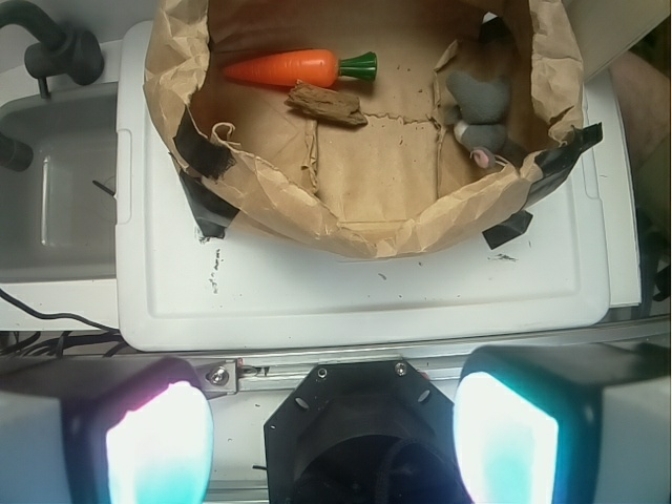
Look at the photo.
Of pixel x=352, y=221 and pixel x=224, y=149, the lower depth value goes to pixel x=224, y=149.
The range from the camera to pixel x=188, y=37 is 17.9 centimeters.
The camera is separated from pixel x=279, y=161 by 28.4 centimeters.
Along the camera's viewing axis, pixel x=480, y=18 is 26.4 centimeters out.
Seen from the camera, pixel x=344, y=17 lies at a depth of 27.5 centimeters.
Pixel x=465, y=40 sits 27.3 centimeters from the camera.
